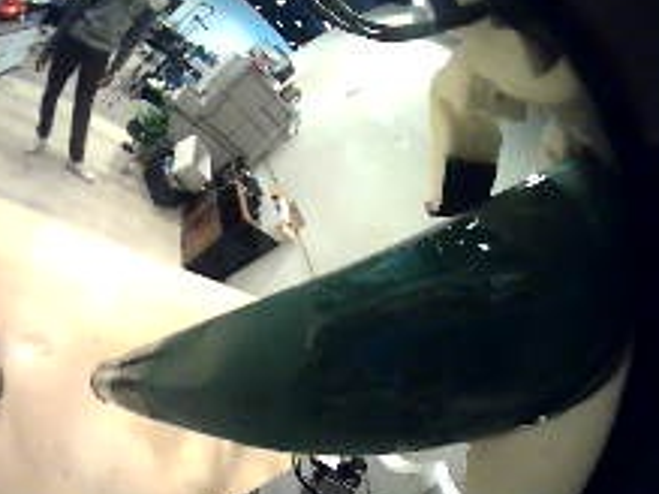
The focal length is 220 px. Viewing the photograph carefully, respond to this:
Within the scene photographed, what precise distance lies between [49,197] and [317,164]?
2.087 m

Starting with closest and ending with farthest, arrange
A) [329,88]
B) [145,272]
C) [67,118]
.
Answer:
[145,272]
[67,118]
[329,88]

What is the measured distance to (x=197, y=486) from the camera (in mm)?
286

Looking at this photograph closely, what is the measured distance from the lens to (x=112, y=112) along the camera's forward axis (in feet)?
5.223

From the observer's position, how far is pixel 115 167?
133.8 cm

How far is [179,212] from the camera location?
1.889 metres

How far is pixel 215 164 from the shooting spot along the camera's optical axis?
207.8 cm

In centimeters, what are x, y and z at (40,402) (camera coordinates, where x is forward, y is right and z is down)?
(9.6, -46.0, 26.0)

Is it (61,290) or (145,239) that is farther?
(145,239)

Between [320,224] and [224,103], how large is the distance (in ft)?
4.475

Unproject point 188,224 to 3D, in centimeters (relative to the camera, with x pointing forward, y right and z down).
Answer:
(175.7, -123.1, -24.8)

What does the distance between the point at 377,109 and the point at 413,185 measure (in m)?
0.927

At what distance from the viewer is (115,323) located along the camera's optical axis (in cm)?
33.2

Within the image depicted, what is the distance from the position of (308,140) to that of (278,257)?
4.092 ft

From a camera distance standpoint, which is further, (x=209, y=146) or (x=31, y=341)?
(x=209, y=146)

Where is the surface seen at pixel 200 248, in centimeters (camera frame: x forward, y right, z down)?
(153.2, -96.8, -1.4)

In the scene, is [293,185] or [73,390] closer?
[73,390]

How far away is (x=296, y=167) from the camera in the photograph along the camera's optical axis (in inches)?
83.32

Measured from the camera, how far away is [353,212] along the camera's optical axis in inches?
66.49

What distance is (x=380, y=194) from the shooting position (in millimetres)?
1664

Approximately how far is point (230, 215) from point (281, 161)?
0.894 m

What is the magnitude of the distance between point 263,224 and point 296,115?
1.262 m

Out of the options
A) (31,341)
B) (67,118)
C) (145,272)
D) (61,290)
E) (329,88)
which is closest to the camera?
(31,341)
